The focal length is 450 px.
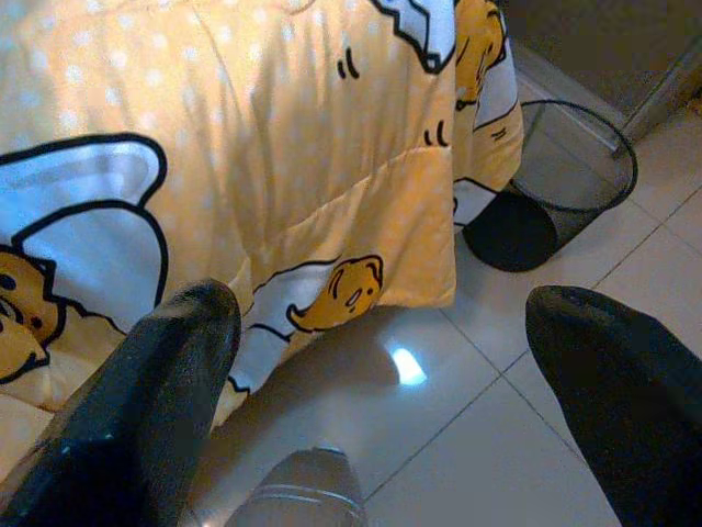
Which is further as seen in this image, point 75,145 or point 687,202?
point 687,202

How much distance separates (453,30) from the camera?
0.40m

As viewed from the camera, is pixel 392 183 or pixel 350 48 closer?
pixel 350 48

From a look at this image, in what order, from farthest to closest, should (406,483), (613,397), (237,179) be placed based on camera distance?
(406,483), (237,179), (613,397)

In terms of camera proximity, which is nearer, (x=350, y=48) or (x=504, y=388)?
(x=350, y=48)

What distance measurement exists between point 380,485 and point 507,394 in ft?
0.89

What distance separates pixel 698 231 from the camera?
0.91 m

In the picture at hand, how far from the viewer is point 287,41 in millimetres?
321

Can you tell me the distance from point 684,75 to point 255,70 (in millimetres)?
997

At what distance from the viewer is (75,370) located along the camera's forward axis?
0.32 meters

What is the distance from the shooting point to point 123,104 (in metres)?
0.28

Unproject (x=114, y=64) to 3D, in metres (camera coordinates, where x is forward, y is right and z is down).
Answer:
(0.281, -0.150, -0.124)

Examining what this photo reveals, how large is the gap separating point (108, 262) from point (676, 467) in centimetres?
32.4

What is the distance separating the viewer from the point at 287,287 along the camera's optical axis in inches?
19.31

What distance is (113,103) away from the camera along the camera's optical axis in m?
0.28

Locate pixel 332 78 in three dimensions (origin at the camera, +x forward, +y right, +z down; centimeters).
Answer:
(35.1, -1.4, -14.3)

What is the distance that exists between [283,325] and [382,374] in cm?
34.2

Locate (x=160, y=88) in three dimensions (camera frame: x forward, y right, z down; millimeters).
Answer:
(289, -124, -112)

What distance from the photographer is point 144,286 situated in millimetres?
330

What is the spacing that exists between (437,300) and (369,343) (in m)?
0.24

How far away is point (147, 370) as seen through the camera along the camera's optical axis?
6.3 cm

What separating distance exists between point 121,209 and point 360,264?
0.995 ft

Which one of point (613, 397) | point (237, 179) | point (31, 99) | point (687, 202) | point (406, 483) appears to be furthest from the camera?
point (687, 202)
